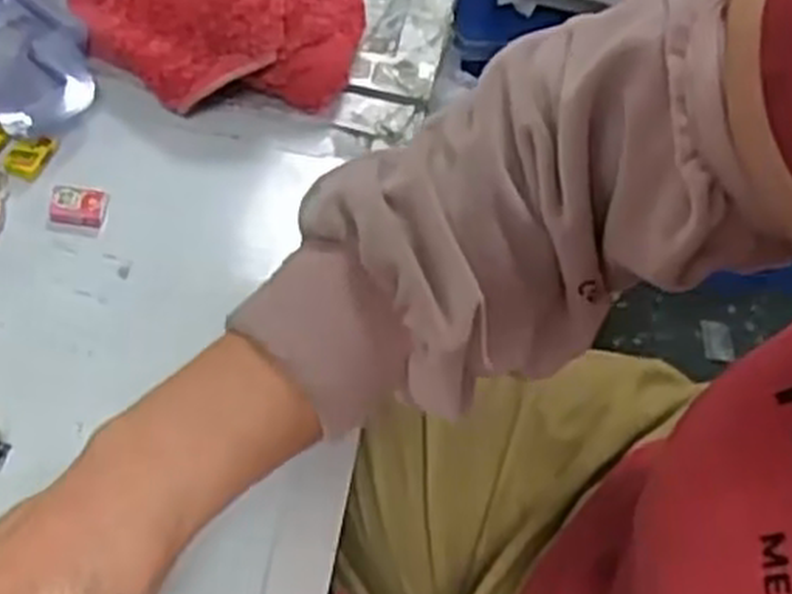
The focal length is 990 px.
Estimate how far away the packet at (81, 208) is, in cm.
48.1
